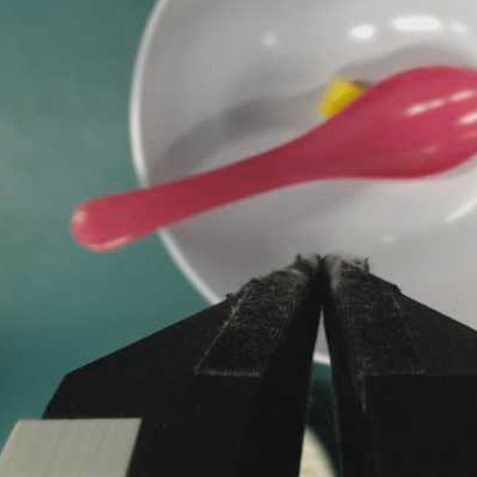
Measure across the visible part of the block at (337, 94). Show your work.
Actual span: about 1.6 cm
Opposite edges: (319, 109), (353, 83)
Span in the image = sqrt((353 - 319)^2 + (109 - 83)^2) = 43 px
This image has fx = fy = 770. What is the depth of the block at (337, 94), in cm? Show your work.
Distance = focal length * actual span / span in the image = 770 * 1.6 / 43 = 28.7 cm
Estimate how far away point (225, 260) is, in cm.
27.0
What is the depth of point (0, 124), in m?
0.33
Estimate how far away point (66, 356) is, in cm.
34.8
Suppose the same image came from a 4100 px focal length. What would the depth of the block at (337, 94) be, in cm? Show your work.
Distance = focal length * actual span / span in the image = 4100 * 1.6 / 43 = 152.6 cm
